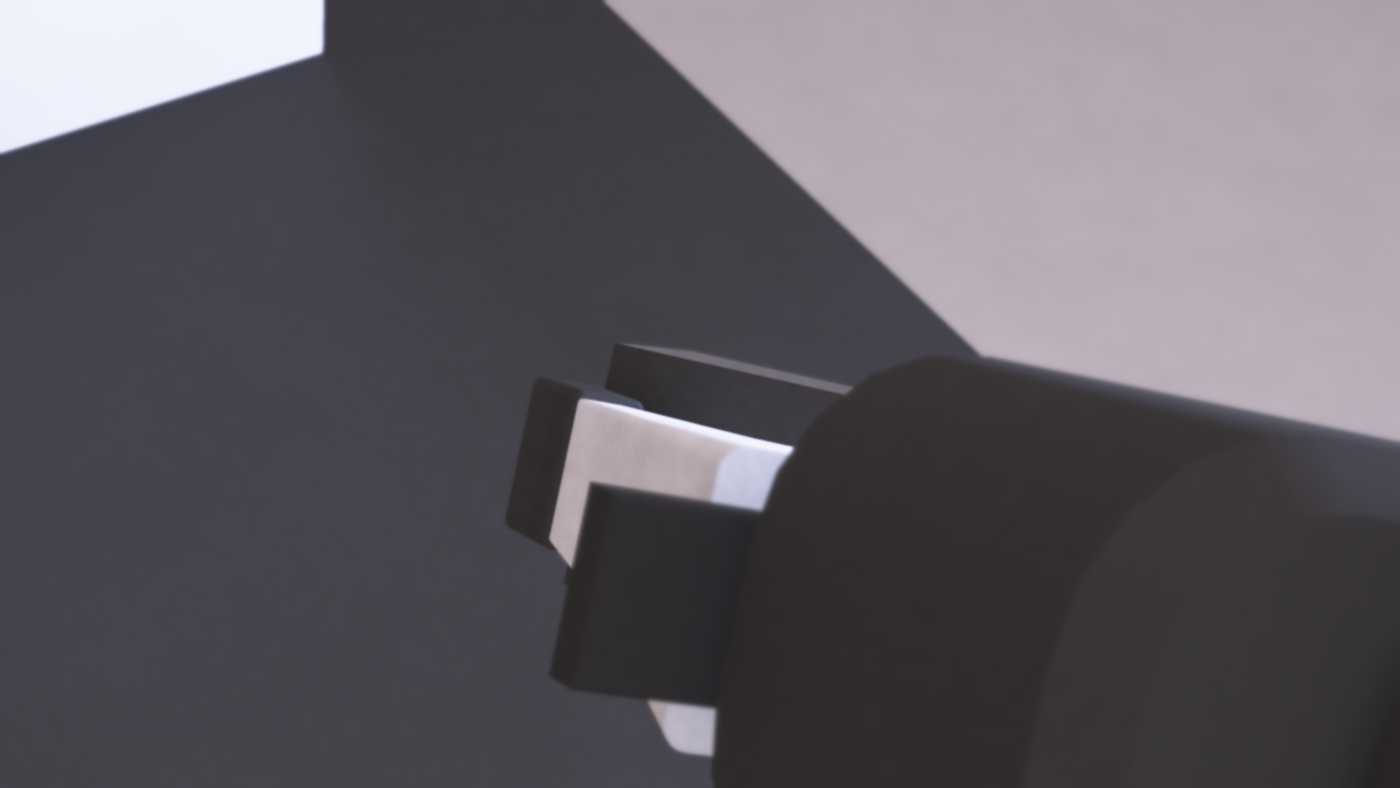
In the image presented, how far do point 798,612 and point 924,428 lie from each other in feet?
0.055

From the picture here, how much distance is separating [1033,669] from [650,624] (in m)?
0.048

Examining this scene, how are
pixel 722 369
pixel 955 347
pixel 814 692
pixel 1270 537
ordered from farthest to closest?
pixel 955 347, pixel 722 369, pixel 814 692, pixel 1270 537

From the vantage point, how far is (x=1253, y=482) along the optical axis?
0.526 ft

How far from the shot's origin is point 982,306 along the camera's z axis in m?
2.095

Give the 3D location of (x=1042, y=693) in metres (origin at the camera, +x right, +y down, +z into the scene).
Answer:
(0.021, 0.019, 0.158)

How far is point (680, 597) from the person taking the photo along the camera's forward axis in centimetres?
20.1

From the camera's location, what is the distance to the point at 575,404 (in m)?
0.296

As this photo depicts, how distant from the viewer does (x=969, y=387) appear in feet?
0.623

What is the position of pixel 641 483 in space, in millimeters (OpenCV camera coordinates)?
(-6, 9, 248)

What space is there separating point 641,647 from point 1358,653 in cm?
6.0

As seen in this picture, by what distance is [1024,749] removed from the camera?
0.159 m

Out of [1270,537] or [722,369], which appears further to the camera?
[722,369]

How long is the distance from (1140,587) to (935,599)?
19 millimetres

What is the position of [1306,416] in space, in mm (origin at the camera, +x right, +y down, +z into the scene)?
(488, 18, 2045)

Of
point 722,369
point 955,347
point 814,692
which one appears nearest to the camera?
point 814,692

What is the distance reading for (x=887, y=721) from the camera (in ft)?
0.573

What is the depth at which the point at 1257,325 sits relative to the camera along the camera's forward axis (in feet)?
6.952

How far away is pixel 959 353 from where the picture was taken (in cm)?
81.6

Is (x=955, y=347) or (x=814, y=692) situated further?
(x=955, y=347)

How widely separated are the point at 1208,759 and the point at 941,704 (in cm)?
1.9

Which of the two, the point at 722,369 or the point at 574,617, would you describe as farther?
the point at 722,369

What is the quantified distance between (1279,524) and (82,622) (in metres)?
0.576
